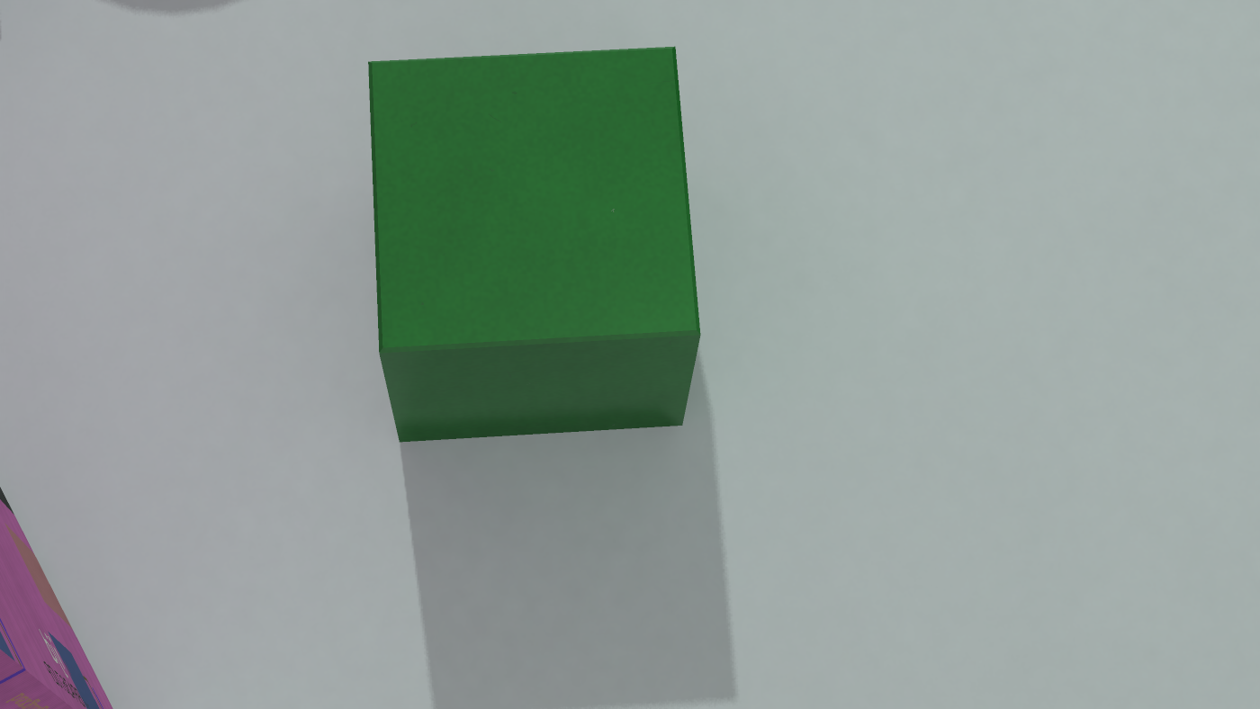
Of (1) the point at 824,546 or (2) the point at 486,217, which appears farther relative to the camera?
(1) the point at 824,546

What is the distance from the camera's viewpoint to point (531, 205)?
0.28 meters

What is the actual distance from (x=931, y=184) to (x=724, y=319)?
0.128 ft

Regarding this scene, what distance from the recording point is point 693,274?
0.28 m

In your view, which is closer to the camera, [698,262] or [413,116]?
[413,116]

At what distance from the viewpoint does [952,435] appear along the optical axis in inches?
12.62

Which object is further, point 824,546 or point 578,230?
point 824,546

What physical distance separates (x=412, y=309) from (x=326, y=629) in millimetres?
55

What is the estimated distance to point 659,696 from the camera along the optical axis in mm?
307

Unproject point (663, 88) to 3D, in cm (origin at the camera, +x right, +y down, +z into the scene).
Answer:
(0.4, -3.5, 29.1)

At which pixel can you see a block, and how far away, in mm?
(533, 243), 284 mm

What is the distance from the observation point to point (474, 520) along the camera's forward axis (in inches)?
12.36

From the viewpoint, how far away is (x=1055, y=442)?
12.63 inches

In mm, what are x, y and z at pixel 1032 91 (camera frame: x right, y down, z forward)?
(62, -41, 339)

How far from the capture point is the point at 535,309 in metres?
0.28

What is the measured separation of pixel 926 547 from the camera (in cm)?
31.5

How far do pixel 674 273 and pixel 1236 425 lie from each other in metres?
0.10

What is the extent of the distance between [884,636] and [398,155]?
0.10 meters
